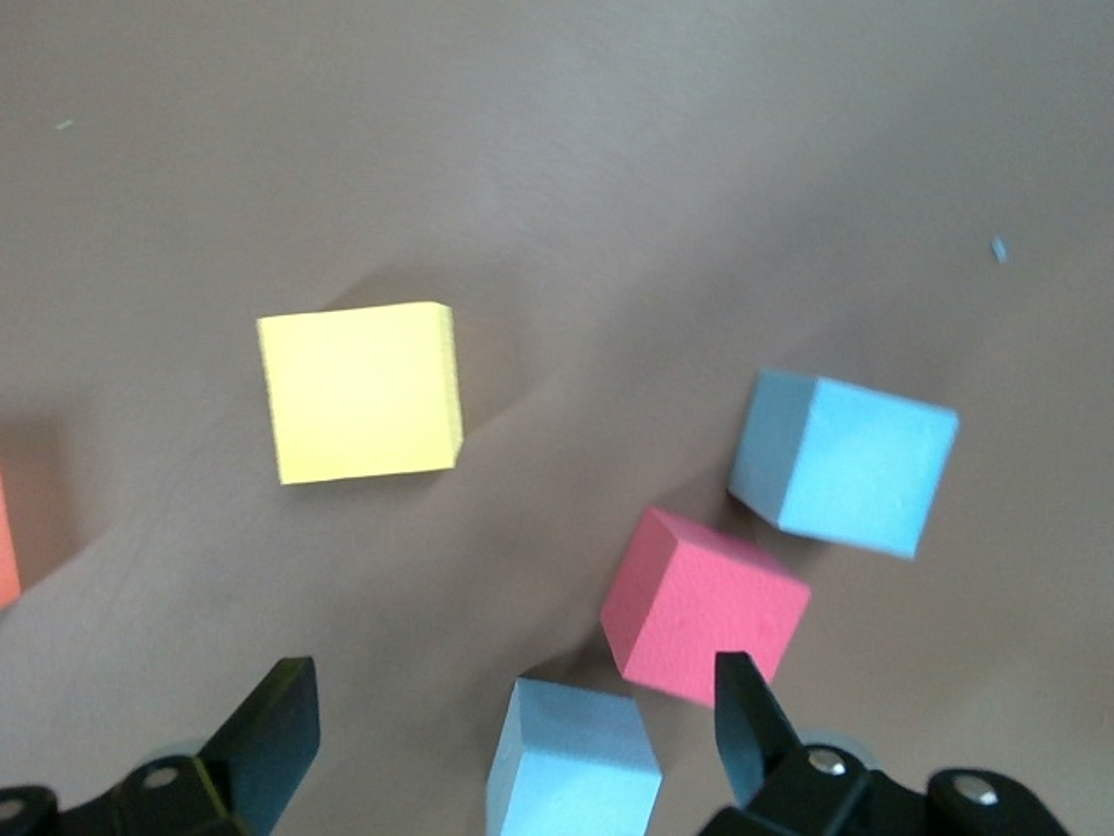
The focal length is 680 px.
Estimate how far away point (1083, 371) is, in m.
0.326
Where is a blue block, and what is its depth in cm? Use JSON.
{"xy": [575, 770], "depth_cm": 27.0}
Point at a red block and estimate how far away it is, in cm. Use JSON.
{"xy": [698, 593], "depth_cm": 26.3}
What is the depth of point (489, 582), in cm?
31.4
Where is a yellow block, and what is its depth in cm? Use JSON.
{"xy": [361, 382], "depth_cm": 23.9}
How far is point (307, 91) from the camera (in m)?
0.277
